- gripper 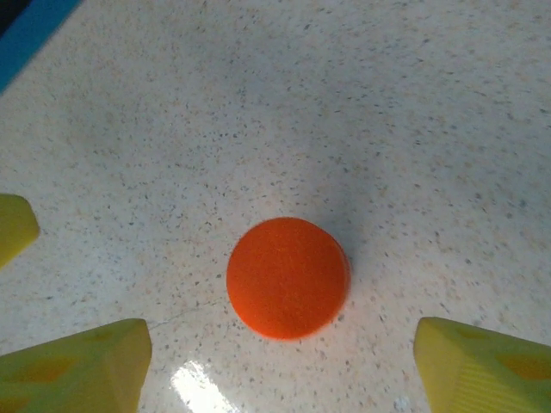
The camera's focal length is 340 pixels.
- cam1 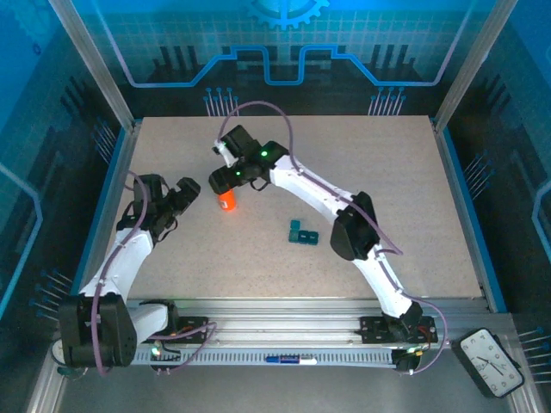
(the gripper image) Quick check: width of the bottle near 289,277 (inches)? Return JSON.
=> {"result_in": 2.0}
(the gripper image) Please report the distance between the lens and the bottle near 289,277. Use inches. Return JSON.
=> {"result_in": 5.4}
